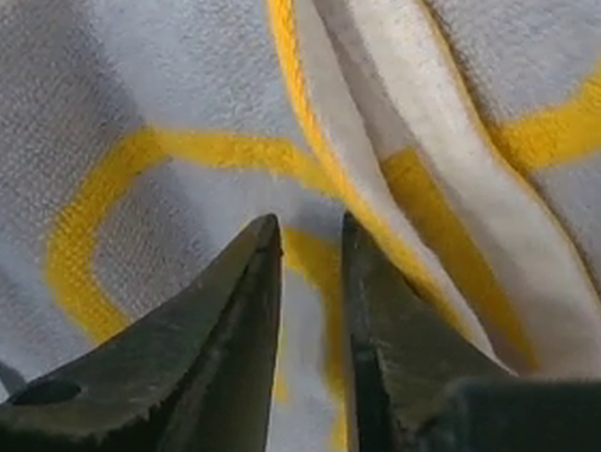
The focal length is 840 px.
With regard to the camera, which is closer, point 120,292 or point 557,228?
point 557,228

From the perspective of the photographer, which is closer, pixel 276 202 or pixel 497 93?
pixel 497 93

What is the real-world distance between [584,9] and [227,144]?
7.6 cm

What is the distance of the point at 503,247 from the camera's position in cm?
13.4

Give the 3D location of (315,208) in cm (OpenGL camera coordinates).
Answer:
(0.3, 0.3, -15.3)

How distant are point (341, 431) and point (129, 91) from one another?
90 millimetres

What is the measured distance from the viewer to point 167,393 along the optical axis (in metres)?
0.077

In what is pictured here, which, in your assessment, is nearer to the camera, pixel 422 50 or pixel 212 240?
pixel 422 50

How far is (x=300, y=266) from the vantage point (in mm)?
164

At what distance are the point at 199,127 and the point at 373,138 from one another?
0.040 m

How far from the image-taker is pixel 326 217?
0.500ft

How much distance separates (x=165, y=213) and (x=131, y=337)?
0.079 meters

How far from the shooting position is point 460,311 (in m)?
0.134

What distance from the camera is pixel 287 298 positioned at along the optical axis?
0.174 metres

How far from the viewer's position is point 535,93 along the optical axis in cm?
11.5

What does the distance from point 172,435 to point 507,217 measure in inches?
3.05

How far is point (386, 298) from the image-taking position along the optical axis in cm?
10.5

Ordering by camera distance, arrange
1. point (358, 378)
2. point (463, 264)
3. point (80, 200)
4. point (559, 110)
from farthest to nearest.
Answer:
point (80, 200) → point (463, 264) → point (559, 110) → point (358, 378)

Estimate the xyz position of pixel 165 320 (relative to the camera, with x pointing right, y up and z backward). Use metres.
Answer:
(-0.016, -0.011, -0.100)

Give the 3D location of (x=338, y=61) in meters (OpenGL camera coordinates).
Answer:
(0.006, 0.026, -0.133)

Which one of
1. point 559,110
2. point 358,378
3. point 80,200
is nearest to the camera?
point 358,378

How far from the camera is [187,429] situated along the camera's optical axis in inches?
2.73
